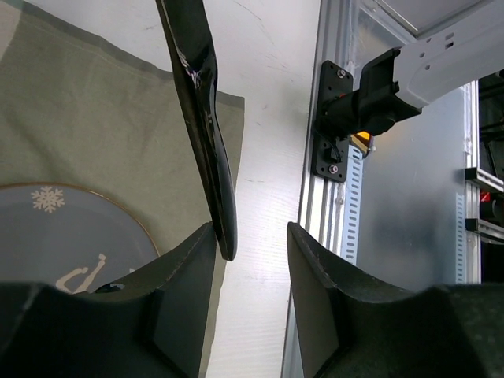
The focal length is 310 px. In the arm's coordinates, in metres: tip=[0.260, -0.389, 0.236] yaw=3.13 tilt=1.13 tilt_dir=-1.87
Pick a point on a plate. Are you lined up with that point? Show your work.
Plate: pixel (67, 238)
Where the gripper would land, going straight down: (151, 237)
Error right in the picture ≈ -0.075 m
Error up in the picture ≈ -0.002 m
Picture right, in the arm's axes = (cos(yaw), sin(yaw)) = (cos(3.13), sin(3.13)) = (-1.000, 0.012)
Picture up, in the arm's axes = (-sin(yaw), cos(yaw)) = (-0.012, -1.000)
Move = error right × picture right + error up × picture up = -0.075 × (-1.000, 0.012) + (-0.002) × (-0.012, -1.000) = (0.075, 0.001) m
New position = tip + move = (0.260, -0.389) + (0.075, 0.001) = (0.335, -0.388) m
Length of the move = √(0.075² + 0.001²) = 0.075 m
Lined up (within 0.02 m)? 0.075 ≥ 0.02, so no
